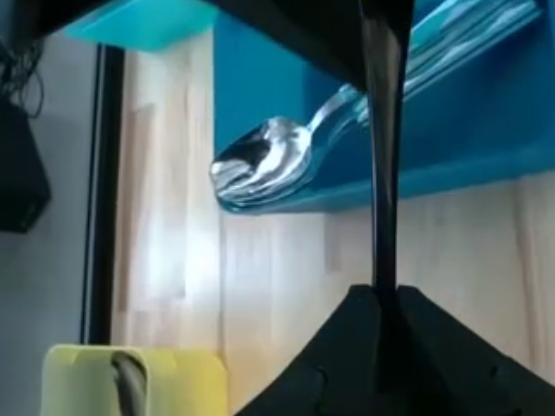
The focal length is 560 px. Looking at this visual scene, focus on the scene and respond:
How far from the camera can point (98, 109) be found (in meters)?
0.508

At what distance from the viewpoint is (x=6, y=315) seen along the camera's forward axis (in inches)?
101.58

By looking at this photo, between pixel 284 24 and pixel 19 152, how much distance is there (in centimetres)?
264.0

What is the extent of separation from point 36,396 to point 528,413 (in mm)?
2555

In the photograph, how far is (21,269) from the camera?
2536mm

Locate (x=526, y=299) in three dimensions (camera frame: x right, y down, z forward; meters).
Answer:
(0.116, 0.043, 0.247)

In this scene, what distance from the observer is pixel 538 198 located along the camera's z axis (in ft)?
0.817

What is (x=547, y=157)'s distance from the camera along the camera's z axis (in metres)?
0.215

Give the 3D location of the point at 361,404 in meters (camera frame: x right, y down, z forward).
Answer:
(0.010, 0.022, 0.062)

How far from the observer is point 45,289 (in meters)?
2.369

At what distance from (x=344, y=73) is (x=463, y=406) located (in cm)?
9.1

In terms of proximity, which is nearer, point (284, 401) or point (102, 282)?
point (284, 401)

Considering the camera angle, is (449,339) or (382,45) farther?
(382,45)

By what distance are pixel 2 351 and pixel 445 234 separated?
2.687 metres

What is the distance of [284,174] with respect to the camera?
280 millimetres

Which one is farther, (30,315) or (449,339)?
(30,315)

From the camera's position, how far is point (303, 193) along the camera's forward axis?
0.273 metres

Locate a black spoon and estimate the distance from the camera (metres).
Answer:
(380, 157), 0.104 metres
